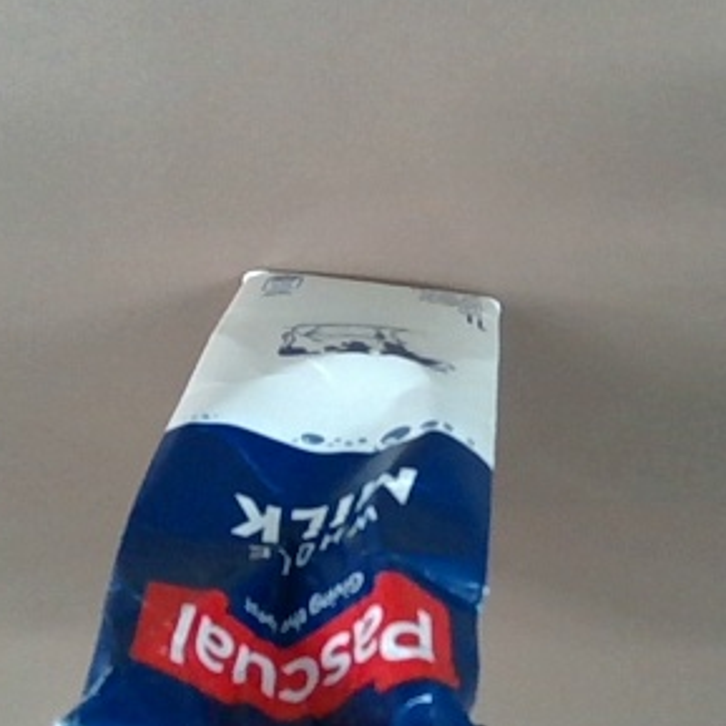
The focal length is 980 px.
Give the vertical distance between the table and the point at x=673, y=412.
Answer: 0.0 centimeters
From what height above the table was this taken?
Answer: 27.2 centimeters
